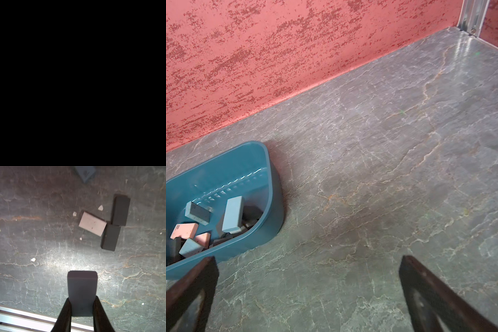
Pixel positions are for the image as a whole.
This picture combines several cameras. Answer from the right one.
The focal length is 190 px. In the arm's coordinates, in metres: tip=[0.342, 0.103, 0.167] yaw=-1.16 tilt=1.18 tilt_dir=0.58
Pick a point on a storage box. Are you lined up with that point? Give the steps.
Storage box: at (246, 246)
Spot straight below the gripper: (359, 300)
Offset right in the image ≈ -0.138 m
Offset up in the image ≈ 0.056 m
Image right, in the arm's axes = (cos(yaw), sin(yaw)) = (cos(-1.16), sin(-1.16)) = (0.399, -0.917)
Image up, in the arm's axes = (-sin(yaw), cos(yaw)) = (0.917, 0.399)
Move = offset right × image right + offset up × image up = -0.138 × (0.399, -0.917) + 0.056 × (0.917, 0.399) = (-0.004, 0.149) m
Goal = tip + move = (0.342, 0.103) + (-0.004, 0.149) = (0.338, 0.252) m
Distance to move = √((-0.004)² + 0.149²) = 0.149 m
Lined up (within 0.02 m)? 0.149 ≥ 0.02, so no
